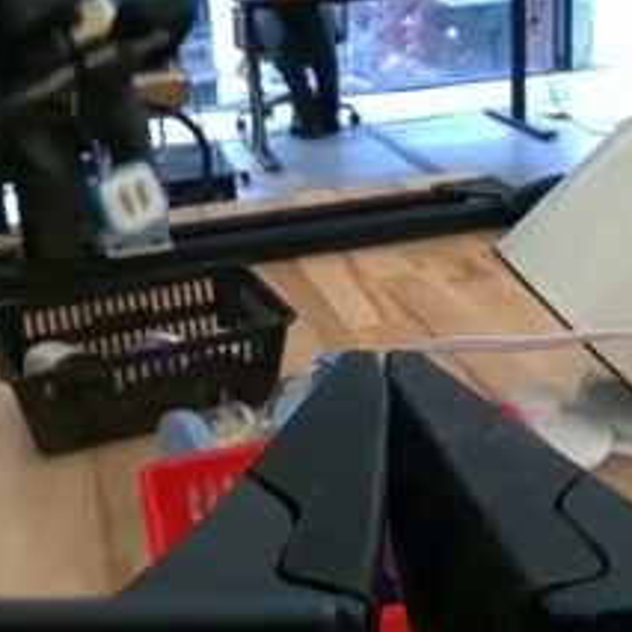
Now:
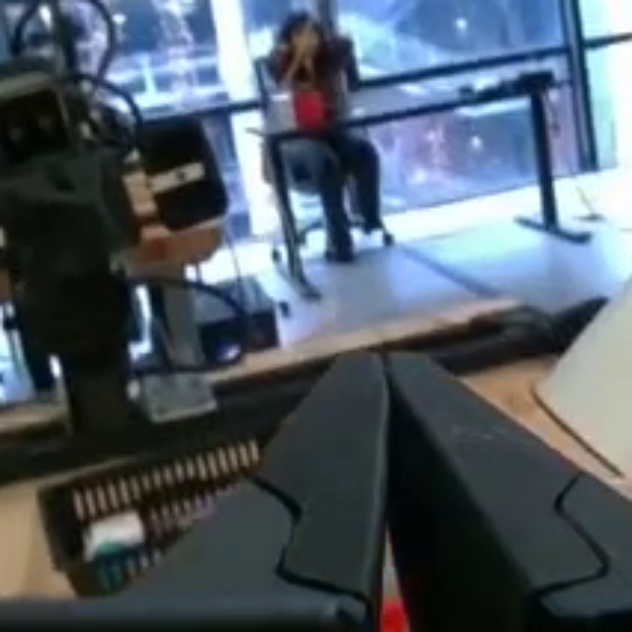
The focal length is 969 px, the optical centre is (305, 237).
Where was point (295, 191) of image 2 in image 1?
[265, 62]
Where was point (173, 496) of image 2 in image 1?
[124, 325]
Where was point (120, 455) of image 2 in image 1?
[72, 283]
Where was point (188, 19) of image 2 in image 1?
out of view
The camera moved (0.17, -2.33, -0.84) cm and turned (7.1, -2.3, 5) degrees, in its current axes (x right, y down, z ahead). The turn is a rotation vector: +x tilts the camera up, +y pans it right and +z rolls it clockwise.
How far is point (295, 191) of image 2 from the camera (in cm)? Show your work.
In image 1: (265, 62)
Lens distortion: small
Corrected for the turn = (265, 62) rotated by (-7.1, 2.3, -5) degrees = (295, 186)
Parallax in y = 186 - 191 = -5 px, too small to triangulate
Depth: about 428.2 cm
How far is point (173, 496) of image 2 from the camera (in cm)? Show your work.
In image 1: (124, 325)
Lens distortion: small
Corrected for the turn = (124, 325) rotated by (-7.1, 2.3, -5) degrees = (174, 461)
Parallax in y = 461 - 496 = -35 px
Pixels from centre = 461 - 237 = 224 px
Depth = (focal length * move down - pixels from centre * move ahead) / parallax = (969 * (-2.33) - 224 * (-0.84)) / (-35) = (-2257.77 - (-188.16)) / (-35) = -2069.61 / (-35) = 59.1 cm
